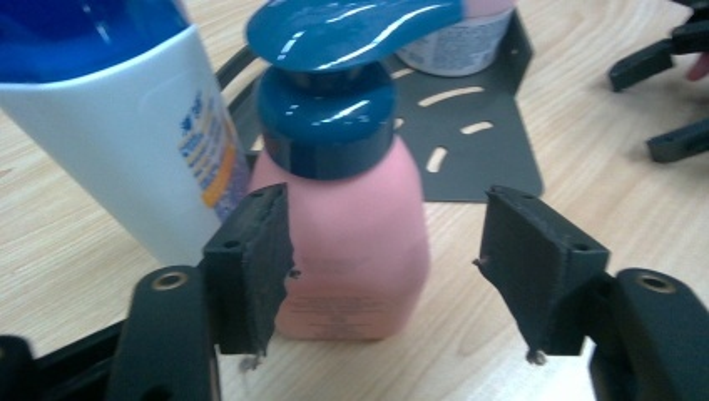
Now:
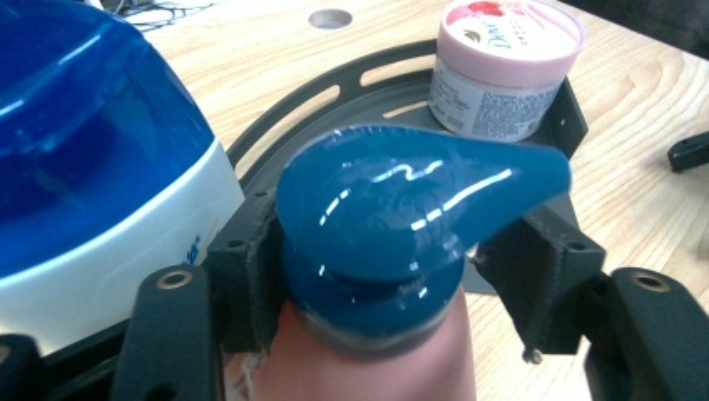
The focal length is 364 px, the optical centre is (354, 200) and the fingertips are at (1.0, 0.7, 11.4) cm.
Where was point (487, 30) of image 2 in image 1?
out of view
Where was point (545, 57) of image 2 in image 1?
out of view
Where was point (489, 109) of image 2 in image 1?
[445, 41]
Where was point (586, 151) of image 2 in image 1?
[537, 78]
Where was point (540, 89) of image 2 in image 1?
[491, 18]
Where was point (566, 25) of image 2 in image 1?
out of view
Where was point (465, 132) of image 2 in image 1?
[426, 67]
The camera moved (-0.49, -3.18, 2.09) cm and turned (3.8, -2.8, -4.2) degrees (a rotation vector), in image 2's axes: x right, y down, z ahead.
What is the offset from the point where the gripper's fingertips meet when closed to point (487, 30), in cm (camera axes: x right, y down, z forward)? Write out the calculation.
Same point in image 1: out of view, so can't triangulate
Estimated depth ≈ 24.4 cm
Right of the camera = (x − centre x) × depth ÷ focal length = (487 − 354) × 24.4 ÷ 364 = 8.9 cm
Down from the camera = (y − centre y) × depth ÷ focal length = (30 − 200) × 24.4 ÷ 364 = -11.4 cm
From the fingertips = (right, down, depth) − fingertips = (8.9, -11.4, 24.4) − (1.0, 0.7, 11.4) = (7.9, -12.1, 13.0) cm
If I closed now, would that point be between the fingertips? no
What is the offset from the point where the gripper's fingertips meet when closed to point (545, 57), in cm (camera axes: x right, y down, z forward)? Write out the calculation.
Same point in image 1: out of view, so can't triangulate
Estimated depth ≈ 22.4 cm
Right of the camera ≈ 11.9 cm
Down from the camera ≈ -8.9 cm
From the fingertips = (right, down, depth) − fingertips = (11.9, -8.9, 22.4) − (1.0, 0.7, 11.4) = (10.9, -9.6, 11.0) cm
If I closed now, would that point be between the fingertips? no
